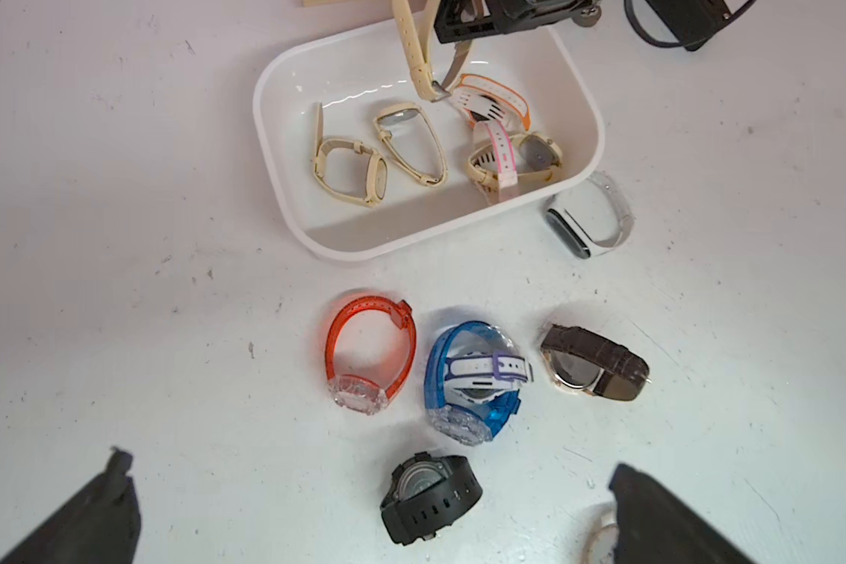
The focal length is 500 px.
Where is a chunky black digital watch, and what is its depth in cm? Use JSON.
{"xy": [427, 495], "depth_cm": 28.6}
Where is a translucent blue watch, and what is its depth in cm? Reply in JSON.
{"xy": [470, 383], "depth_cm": 33.4}
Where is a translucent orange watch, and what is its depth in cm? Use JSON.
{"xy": [369, 351], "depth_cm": 36.7}
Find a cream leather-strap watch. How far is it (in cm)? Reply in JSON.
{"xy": [412, 48], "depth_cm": 33.9}
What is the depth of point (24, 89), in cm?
42.4
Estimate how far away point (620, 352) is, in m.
0.315
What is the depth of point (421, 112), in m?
0.428
